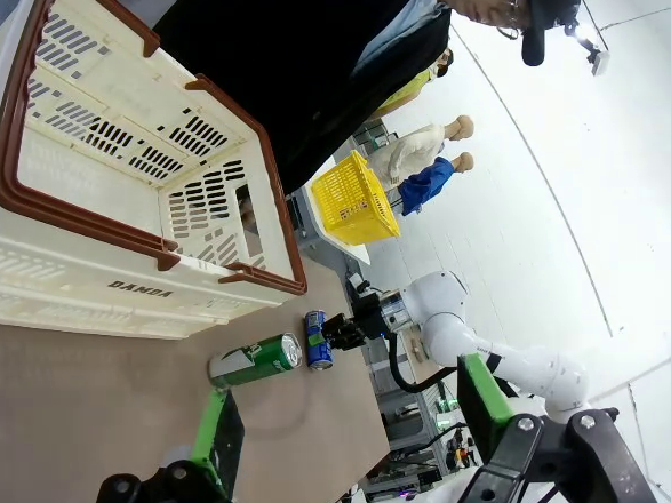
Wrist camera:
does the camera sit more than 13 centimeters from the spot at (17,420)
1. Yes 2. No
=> 1.
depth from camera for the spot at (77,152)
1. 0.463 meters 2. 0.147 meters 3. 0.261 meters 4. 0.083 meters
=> 1.
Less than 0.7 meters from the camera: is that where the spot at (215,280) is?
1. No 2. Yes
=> 2.
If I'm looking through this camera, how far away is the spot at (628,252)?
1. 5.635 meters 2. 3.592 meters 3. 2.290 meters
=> 2.
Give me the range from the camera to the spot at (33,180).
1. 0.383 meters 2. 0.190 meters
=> 1.
